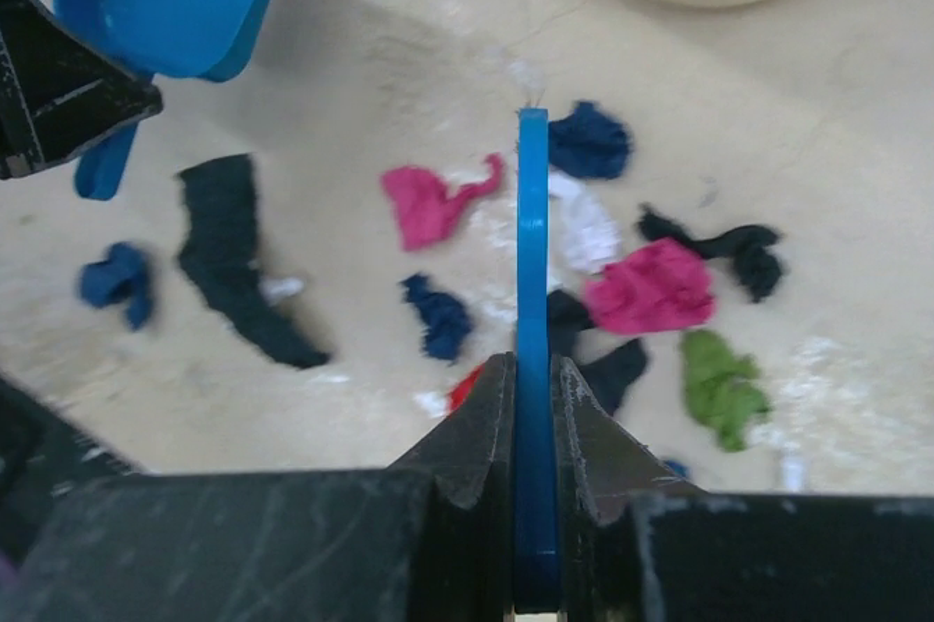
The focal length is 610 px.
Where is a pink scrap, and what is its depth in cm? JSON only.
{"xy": [428, 211], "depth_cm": 35.9}
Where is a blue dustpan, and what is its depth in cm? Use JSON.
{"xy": [166, 9], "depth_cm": 31.4}
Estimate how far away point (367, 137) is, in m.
0.388
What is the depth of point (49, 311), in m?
0.406
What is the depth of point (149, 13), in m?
0.316
